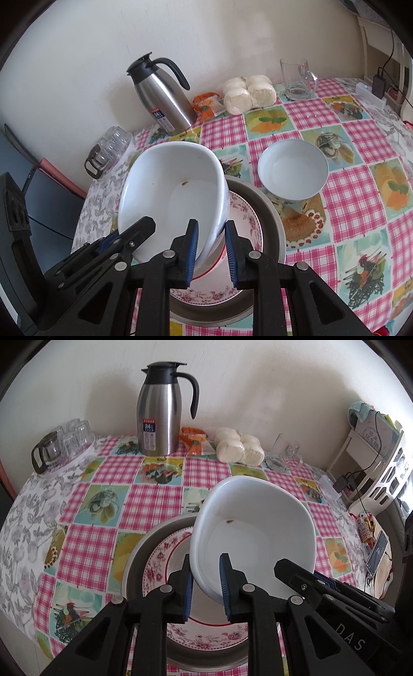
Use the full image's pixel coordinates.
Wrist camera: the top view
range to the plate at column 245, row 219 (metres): 0.221
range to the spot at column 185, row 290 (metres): 0.194
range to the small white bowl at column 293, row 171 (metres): 0.239
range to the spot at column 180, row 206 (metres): 0.181
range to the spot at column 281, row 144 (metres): 0.250
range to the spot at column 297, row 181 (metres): 0.228
